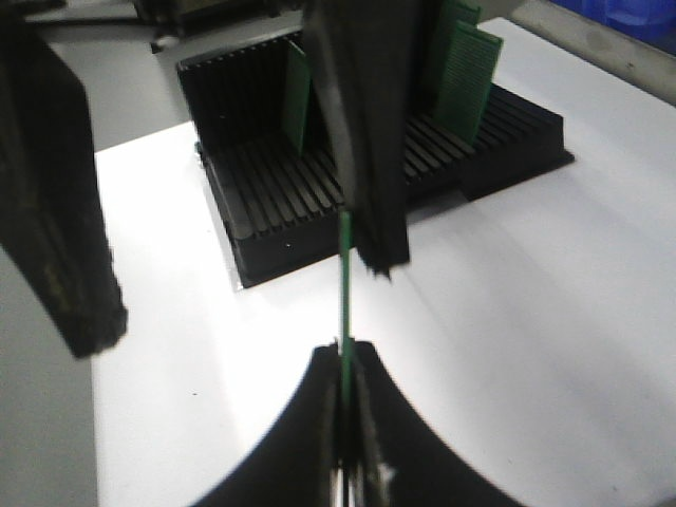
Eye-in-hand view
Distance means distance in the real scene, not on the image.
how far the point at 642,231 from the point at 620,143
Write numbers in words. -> Ten centimetres.
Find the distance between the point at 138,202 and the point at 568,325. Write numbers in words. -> Thirty-five centimetres.
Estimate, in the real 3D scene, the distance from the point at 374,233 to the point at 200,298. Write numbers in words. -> Twenty-eight centimetres.
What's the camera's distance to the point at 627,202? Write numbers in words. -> Thirty-seven centimetres.
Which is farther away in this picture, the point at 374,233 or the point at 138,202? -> The point at 138,202.
